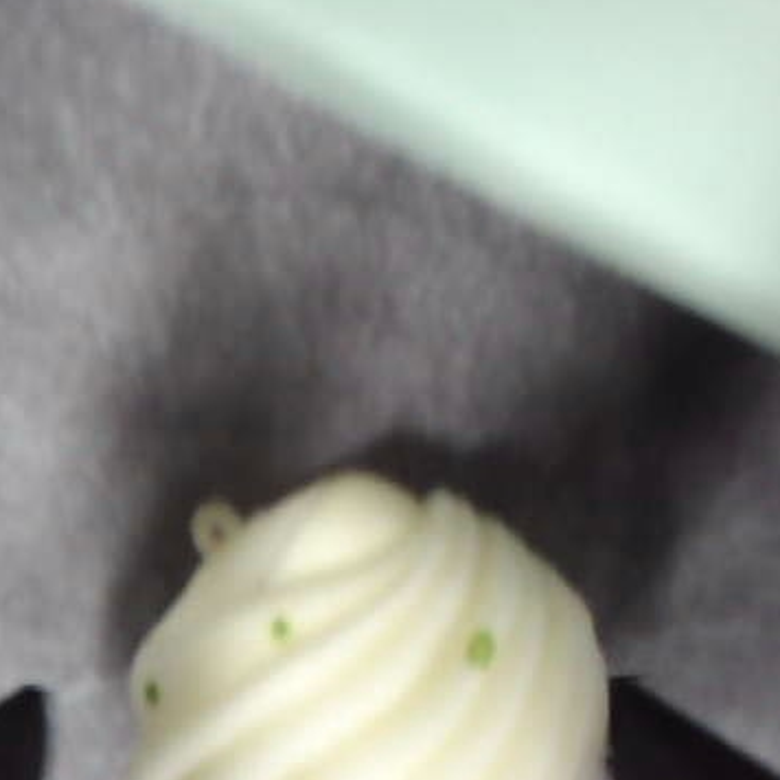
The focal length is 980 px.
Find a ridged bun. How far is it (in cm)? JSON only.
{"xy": [366, 728], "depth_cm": 10.1}
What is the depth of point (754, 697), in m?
0.125
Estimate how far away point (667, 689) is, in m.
0.126
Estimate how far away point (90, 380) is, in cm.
12.2
